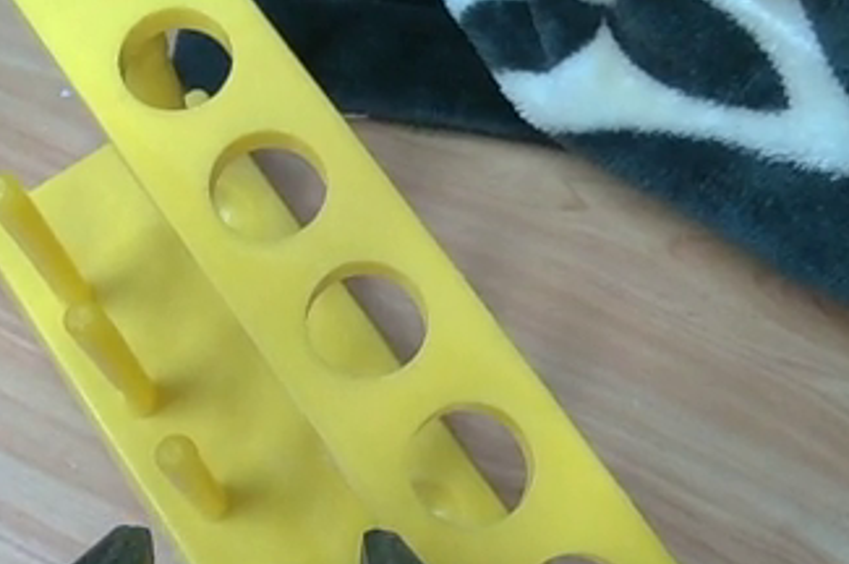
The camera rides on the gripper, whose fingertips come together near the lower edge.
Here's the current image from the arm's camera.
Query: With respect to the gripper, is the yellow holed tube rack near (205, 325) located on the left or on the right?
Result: left
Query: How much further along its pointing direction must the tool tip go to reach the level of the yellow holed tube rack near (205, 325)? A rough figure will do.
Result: 11cm
